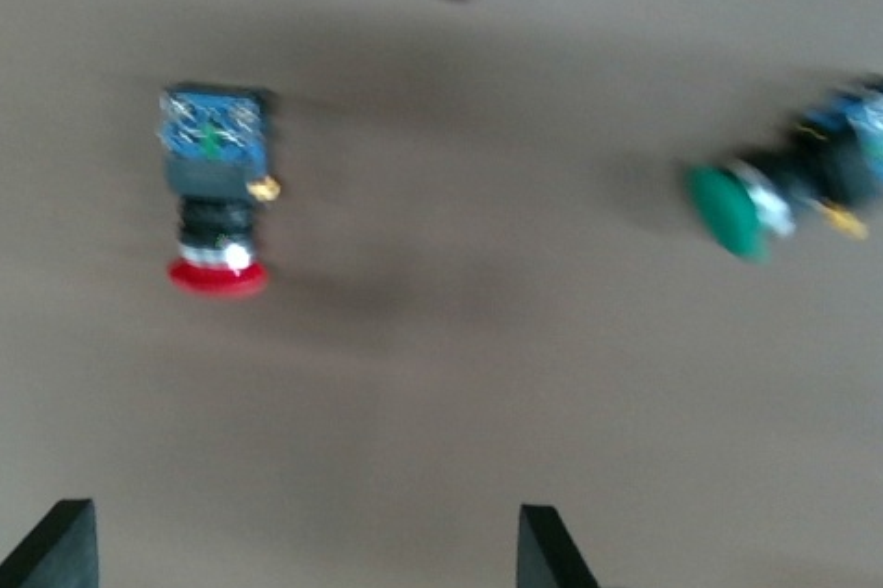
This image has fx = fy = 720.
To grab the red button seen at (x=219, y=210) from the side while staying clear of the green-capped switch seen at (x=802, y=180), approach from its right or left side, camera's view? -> Left
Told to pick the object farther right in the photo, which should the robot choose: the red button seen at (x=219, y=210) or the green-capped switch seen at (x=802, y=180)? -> The green-capped switch
